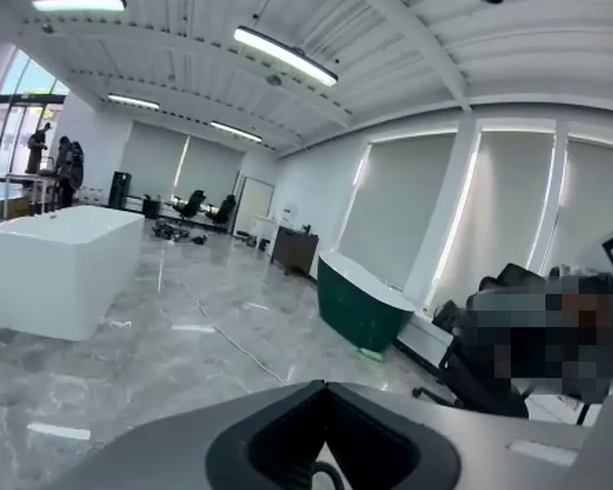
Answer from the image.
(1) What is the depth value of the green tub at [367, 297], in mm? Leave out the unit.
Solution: 1656
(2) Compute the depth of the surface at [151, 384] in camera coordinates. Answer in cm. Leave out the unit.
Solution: 75.2
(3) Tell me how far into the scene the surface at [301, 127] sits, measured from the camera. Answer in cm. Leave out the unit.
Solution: 451.5
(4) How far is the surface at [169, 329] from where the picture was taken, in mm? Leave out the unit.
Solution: 1227
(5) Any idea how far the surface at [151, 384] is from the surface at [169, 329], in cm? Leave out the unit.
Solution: 51.7
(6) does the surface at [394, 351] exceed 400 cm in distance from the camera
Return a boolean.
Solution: False
